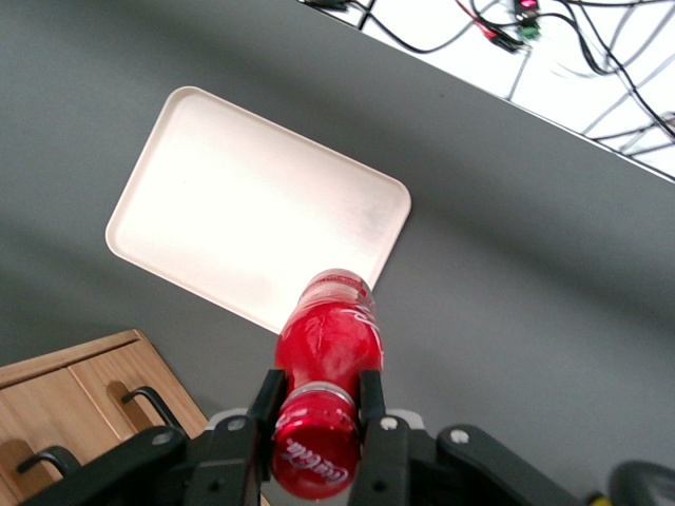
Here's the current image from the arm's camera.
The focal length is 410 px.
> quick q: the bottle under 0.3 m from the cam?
Yes.
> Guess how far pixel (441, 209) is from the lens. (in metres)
0.580
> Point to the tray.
(254, 207)
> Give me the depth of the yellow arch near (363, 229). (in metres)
Not visible.
